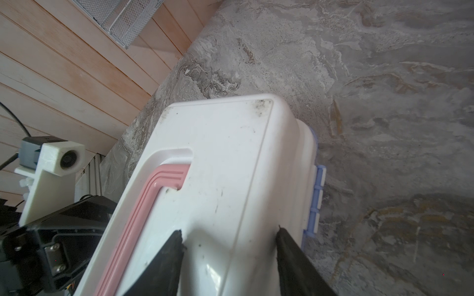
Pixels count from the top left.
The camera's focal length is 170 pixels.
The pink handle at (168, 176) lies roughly 6 cm from the fingertips.
